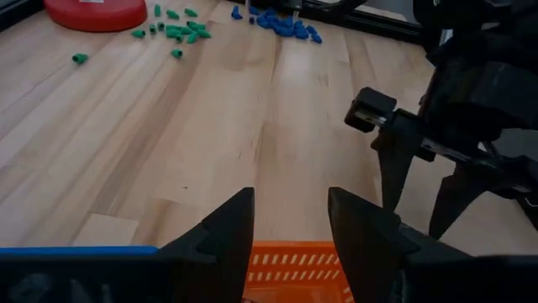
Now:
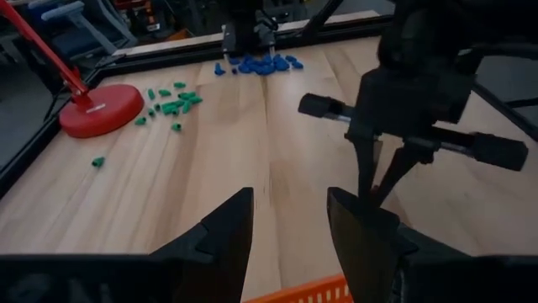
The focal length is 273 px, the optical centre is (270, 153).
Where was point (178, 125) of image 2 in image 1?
[179, 53]
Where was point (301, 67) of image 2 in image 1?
[319, 42]
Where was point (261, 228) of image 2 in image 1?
[239, 180]
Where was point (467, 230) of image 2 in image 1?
hidden
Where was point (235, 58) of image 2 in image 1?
[256, 8]
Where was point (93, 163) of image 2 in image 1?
[74, 58]
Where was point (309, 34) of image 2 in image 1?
[337, 13]
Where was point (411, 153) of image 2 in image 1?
moved
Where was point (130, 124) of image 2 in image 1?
[126, 32]
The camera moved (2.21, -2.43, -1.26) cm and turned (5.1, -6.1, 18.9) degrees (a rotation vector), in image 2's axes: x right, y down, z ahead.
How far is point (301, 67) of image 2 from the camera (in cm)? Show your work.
In image 1: (319, 42)
Lens distortion: small
Corrected for the turn = (319, 42) rotated by (-5.1, 6.1, -18.9) degrees = (312, 53)
Parallax in y = 53 - 67 = -14 px
Pixels from centre = 53 - 153 = -100 px
Depth = (focal length * move down - pixels from centre * move ahead) / parallax = (273 * (-2.43) - (-100) * (-1.26)) / (-14) = (-663.39 - 126) / (-14) = -789.39 / (-14) = 56.4 cm
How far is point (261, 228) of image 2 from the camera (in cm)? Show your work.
In image 1: (239, 180)
Lens distortion: small
Corrected for the turn = (239, 180) rotated by (-5.1, 6.1, -18.9) degrees = (282, 208)
Parallax in x = 282 - 261 = 21 px
Pixels from centre = 282 - 270 = 12 px
Depth = (focal length * move right - pixels from centre * move ahead) / parallax = (273 * 2.21 - 12 * (-1.26)) / 21 = (603.33 - (-15.12)) / 21 = 618.45 / 21 = 29.5 cm
